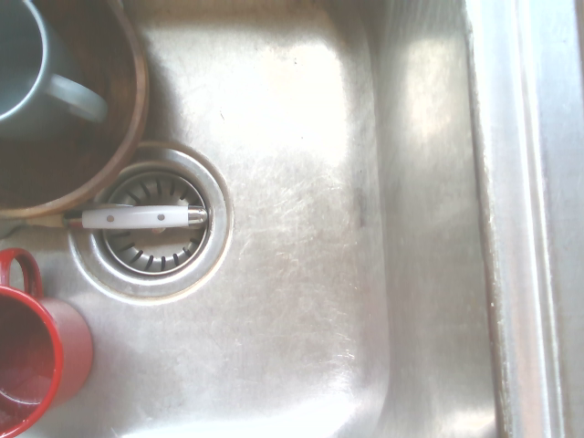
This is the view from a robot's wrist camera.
Q1. Give me the range from the camera to the drain strainer at [154, 233]. (Unit: centimeters)
A1. The picture puts the drain strainer at [154, 233] at a depth of 41.3 centimetres.

Q2. quick check: point [95, 347] or point [567, 99] closer to cam?
A2. Depth-wise, of point [95, 347] and point [567, 99], the nearer is point [567, 99].

Q3. What's the as-the-crow-flies distance from the drain strainer at [154, 233] to the white-handled utensil at [141, 217]? (Unit: centimeters)
A3. The actual distance between the drain strainer at [154, 233] and the white-handled utensil at [141, 217] is close to 2.4 centimetres.

Q4. How much distance separates the camera from the white-handled utensil at [141, 217]? (Unit: centimeters)
A4. Seen from the camera, the white-handled utensil at [141, 217] lies at a depth of 39.2 centimetres.

Q5. How far from the camera would you say point [138, 88] is? (Unit: centimeters)
A5. Point [138, 88] lies at roughly 35.1 centimetres from the camera.

Q6. Where along the depth axis is point [366, 252], counting from the camera? (Unit: centimeters)
A6. From where the picture was taken, point [366, 252] is about 40.1 centimetres away.

Q7. For this image, is point [258, 152] less than 30 centimetres away from the camera? True or false?
A7. False.

Q8. Determine whether point [75, 313] is positioned at a distance of less than 80 centimetres from the camera. True or false?
A8. True.

